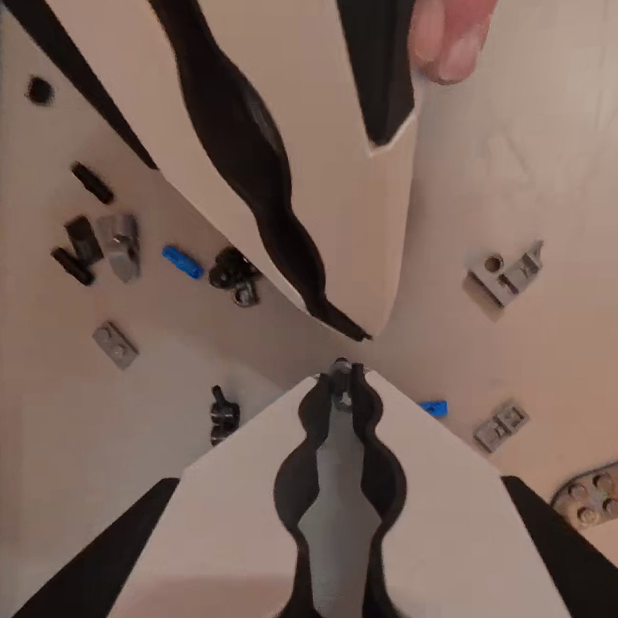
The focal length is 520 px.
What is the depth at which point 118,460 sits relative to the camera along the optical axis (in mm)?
188

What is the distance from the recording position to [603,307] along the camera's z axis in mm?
161

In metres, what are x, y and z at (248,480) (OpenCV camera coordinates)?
(-0.011, 0.031, 0.089)

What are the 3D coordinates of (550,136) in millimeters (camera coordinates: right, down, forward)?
(75, -50, 173)

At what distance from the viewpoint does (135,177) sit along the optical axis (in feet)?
0.662

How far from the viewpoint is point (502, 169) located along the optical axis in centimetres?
17.5

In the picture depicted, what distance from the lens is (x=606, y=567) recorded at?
0.223ft

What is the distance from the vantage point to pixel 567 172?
170mm

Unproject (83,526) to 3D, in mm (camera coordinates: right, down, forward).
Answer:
(-84, 82, 187)

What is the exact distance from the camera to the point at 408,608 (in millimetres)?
63

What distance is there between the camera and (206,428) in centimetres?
18.3

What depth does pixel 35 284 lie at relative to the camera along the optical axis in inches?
8.05
